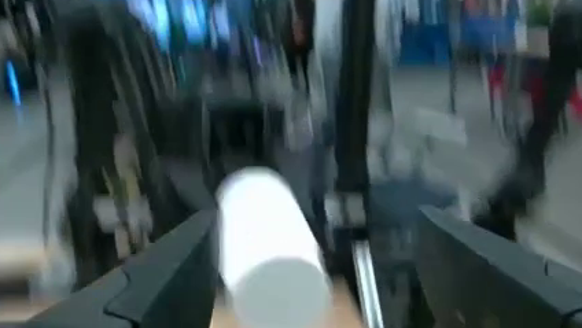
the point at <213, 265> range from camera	9.8 cm
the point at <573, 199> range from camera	302.6 cm
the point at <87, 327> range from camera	5.5 cm
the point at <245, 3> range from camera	138.6 cm
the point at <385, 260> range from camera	66.3 cm
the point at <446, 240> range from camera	9.0 cm
